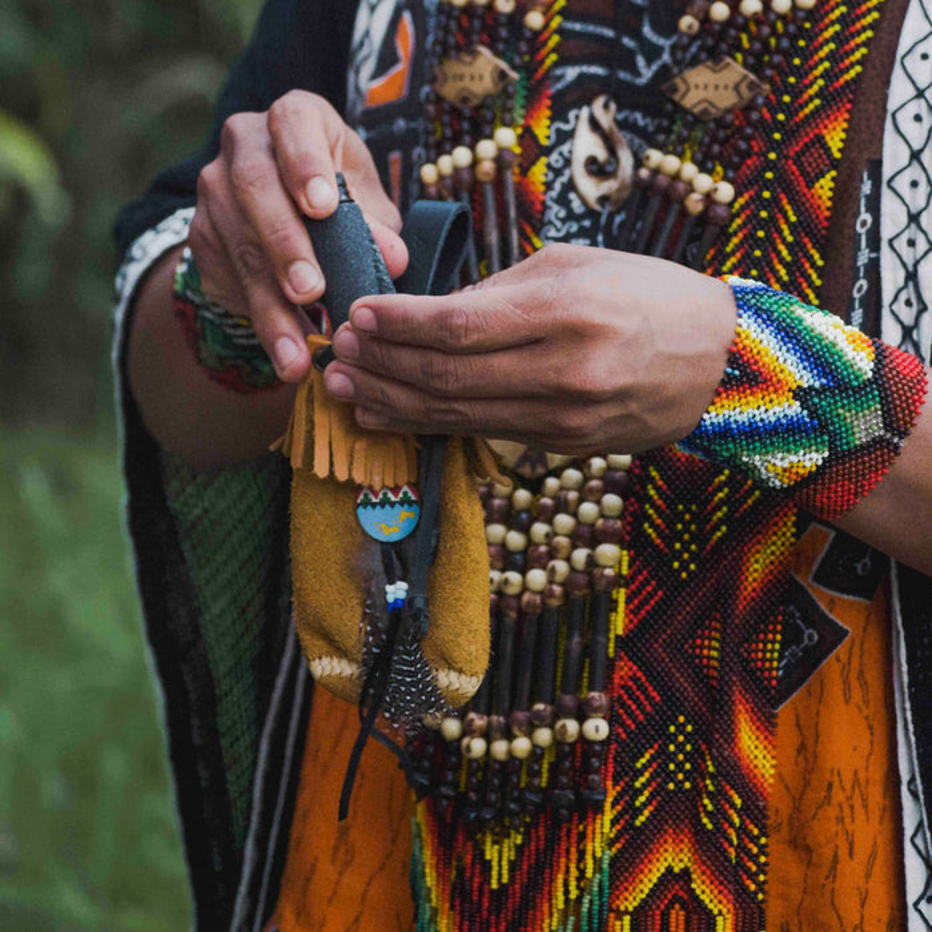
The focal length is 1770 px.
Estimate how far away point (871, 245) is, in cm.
80.7
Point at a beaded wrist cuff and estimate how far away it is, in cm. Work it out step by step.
Pixel: (808, 402)
Endpoints: (734, 344), (888, 466)
Apparent span = sqrt((888 - 734)**2 + (466 - 344)**2) = 196 px
True span ~ 8.3 cm
Distance = focal length * true span / apparent span = 1770 * 8.3 / 196 = 75.0 cm
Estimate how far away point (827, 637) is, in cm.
80.6
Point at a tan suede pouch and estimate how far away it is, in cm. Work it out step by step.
Pixel: (356, 553)
Endpoints: (308, 340), (452, 704)
Apparent span = sqrt((452 - 308)**2 + (704 - 340)**2) = 391 px
True span ~ 16.5 cm
Distance = focal length * true span / apparent span = 1770 * 16.5 / 391 = 74.7 cm
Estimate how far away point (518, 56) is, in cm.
87.1
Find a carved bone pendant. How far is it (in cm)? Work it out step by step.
Pixel: (601, 157)
Endpoints: (597, 97), (605, 209)
Apparent span = sqrt((605 - 597)**2 + (209 - 97)**2) = 112 px
True span ~ 5.4 cm
Distance = focal length * true span / apparent span = 1770 * 5.4 / 112 = 85.3 cm
